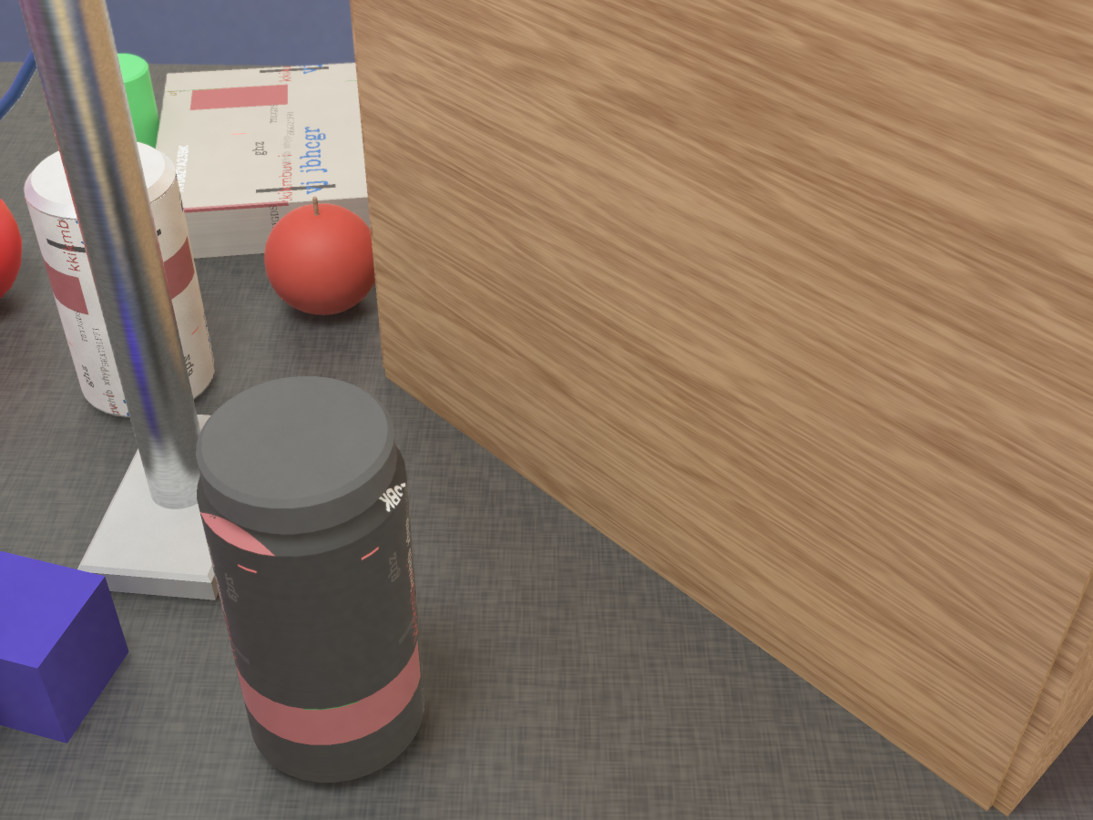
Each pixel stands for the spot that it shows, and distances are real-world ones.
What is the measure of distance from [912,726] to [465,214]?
0.271m

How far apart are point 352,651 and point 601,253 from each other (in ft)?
0.572

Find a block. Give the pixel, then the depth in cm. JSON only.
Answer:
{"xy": [54, 645], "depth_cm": 46.7}

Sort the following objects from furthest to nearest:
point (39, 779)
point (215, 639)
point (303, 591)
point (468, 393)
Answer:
point (468, 393) > point (215, 639) > point (39, 779) > point (303, 591)

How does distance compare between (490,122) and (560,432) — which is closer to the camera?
(490,122)

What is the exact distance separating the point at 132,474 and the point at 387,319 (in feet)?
0.463

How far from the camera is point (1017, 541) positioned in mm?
401

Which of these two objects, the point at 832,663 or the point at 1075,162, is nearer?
the point at 1075,162

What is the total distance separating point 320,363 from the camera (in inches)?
26.21

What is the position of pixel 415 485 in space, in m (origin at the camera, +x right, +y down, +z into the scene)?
(-0.061, 0.035, 0.598)

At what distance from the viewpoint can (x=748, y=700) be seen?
50.8 centimetres

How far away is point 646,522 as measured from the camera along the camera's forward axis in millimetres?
547

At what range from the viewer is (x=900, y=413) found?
41.2cm

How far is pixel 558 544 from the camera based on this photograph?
571mm

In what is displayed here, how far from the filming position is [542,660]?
0.522m

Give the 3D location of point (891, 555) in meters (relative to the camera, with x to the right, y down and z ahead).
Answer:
(0.120, 0.051, 0.446)

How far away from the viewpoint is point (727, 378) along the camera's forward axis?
466mm
